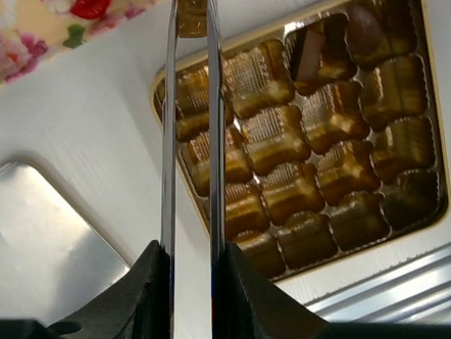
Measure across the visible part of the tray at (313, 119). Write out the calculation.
Real span ≈ 18.1 cm
Edges: (310, 8), (344, 255)
Span in pixels = √((344 − 310)² + (255 − 8)²) = 249 px
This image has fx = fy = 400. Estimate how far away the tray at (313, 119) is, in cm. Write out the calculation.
Depth = focal length × real span / span in pixels = 400 × 18.1 / 249 = 29.1 cm
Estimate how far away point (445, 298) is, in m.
0.40
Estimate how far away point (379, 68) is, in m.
0.28
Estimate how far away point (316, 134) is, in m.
0.29
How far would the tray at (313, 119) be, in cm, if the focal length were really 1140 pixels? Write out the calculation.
Depth = focal length × real span / span in pixels = 1140 × 18.1 / 249 = 82.9 cm
